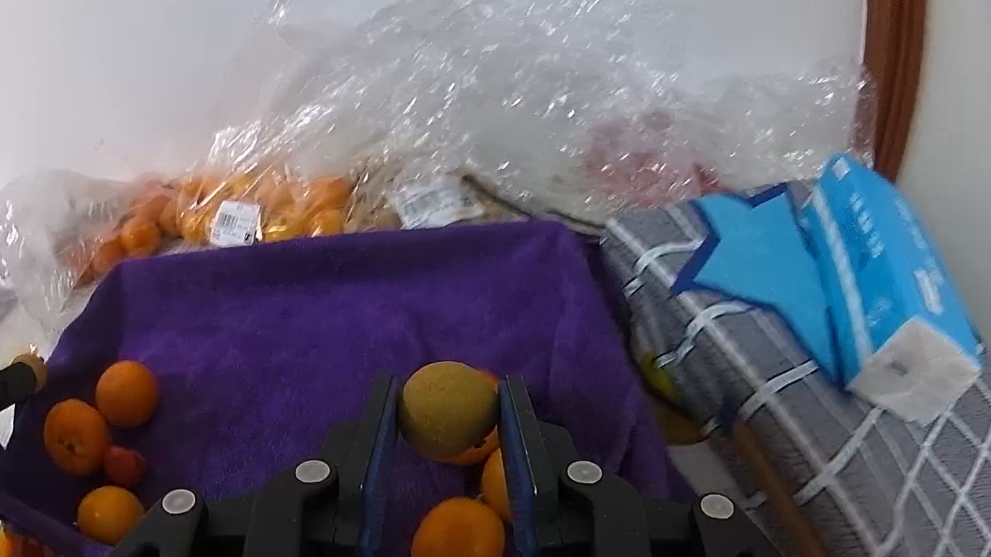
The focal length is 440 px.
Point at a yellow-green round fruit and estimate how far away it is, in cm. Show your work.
Pixel: (449, 408)
Endpoints: (402, 433), (490, 381)
Span in pixels = √((490 - 402)² + (433 - 381)²) = 102 px
True span ≈ 2.6 cm
Distance = focal length · true span / span in pixels = 440 · 2.6 / 102 = 11.2 cm
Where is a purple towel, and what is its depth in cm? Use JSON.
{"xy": [265, 343], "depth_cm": 24.5}
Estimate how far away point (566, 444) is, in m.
0.09
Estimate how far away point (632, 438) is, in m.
0.14
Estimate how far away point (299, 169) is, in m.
0.33
